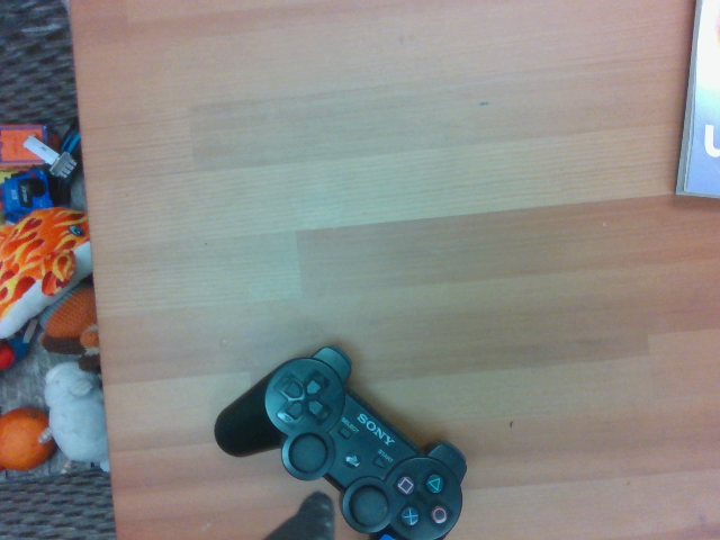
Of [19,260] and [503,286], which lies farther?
[19,260]

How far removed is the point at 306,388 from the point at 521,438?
0.145 meters

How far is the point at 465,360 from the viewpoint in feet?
1.437

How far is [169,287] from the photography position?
44.2 cm

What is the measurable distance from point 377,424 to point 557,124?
0.223 m

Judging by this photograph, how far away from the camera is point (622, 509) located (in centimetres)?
43.4

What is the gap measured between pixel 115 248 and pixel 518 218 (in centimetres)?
26.1

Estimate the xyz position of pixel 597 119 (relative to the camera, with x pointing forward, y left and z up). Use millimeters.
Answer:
(442, -153, 97)

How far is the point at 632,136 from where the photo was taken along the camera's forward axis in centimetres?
44.1

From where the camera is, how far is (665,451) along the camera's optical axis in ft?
1.425

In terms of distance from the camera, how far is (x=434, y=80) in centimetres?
44.4

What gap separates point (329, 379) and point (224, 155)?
16.2cm

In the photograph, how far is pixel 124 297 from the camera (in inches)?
17.40

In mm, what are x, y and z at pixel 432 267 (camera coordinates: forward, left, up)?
(440, -47, 2)

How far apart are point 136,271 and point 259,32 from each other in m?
0.175

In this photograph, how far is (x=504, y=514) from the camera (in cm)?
43.5

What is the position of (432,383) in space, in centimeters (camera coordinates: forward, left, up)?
(43.8, -4.7, -7.2)

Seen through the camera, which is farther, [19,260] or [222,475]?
[19,260]

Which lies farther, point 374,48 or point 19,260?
point 19,260

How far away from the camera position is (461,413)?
1.434ft

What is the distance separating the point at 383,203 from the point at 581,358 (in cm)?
16.1
